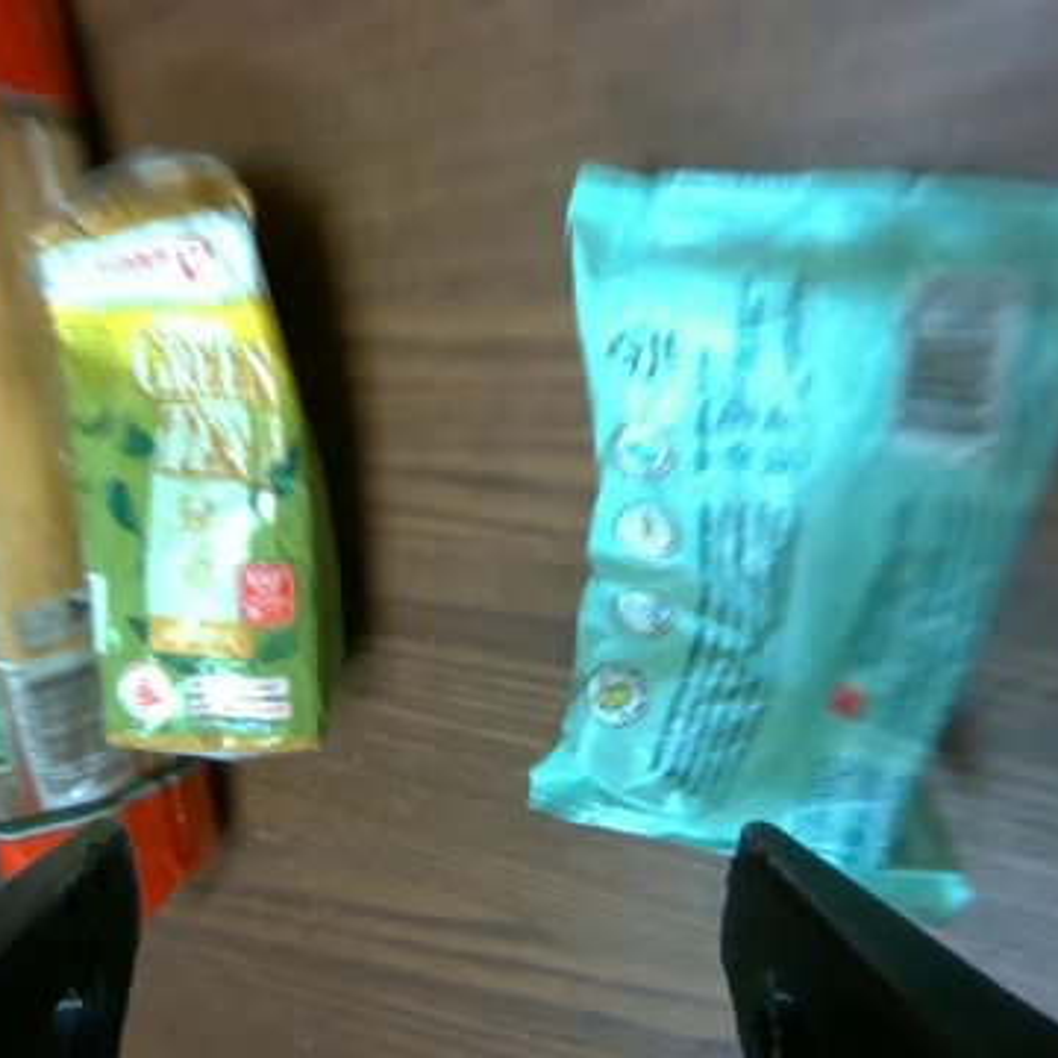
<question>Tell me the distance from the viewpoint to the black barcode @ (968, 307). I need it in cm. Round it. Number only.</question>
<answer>14</answer>
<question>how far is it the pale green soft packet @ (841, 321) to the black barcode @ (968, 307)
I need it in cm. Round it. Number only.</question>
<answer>2</answer>
